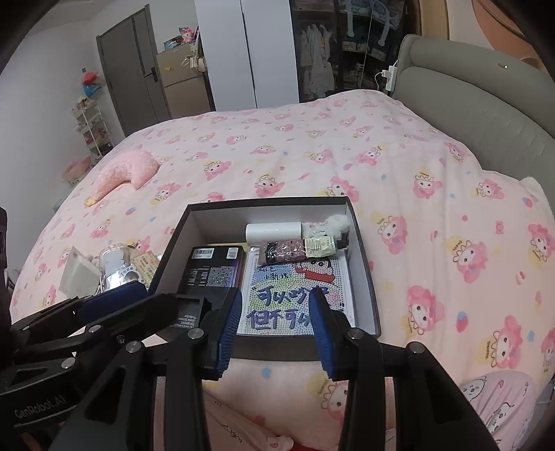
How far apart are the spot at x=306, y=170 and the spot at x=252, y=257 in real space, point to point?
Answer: 0.312 m.
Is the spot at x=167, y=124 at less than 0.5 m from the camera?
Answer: No.
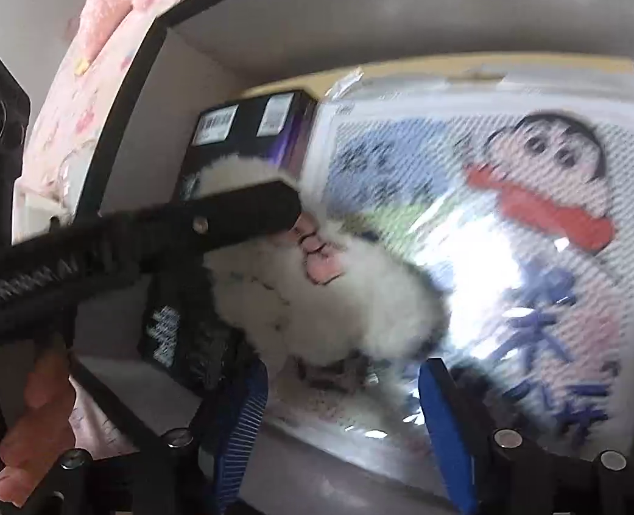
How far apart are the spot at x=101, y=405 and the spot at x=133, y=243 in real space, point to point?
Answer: 0.107 m.
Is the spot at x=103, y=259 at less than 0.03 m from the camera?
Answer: No.
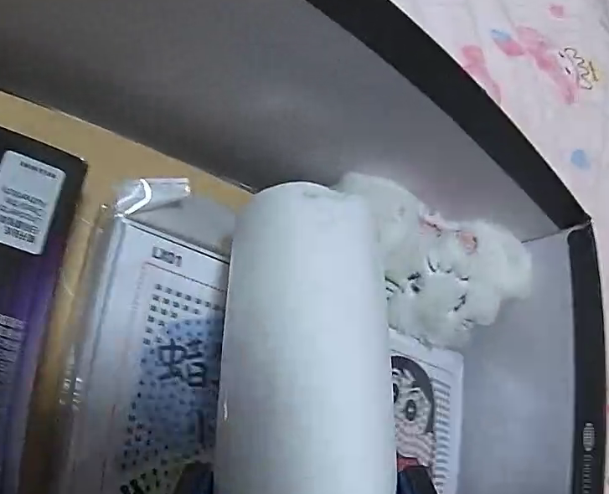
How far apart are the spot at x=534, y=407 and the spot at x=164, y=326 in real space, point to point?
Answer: 0.160 m.
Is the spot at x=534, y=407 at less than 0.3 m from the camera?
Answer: Yes.
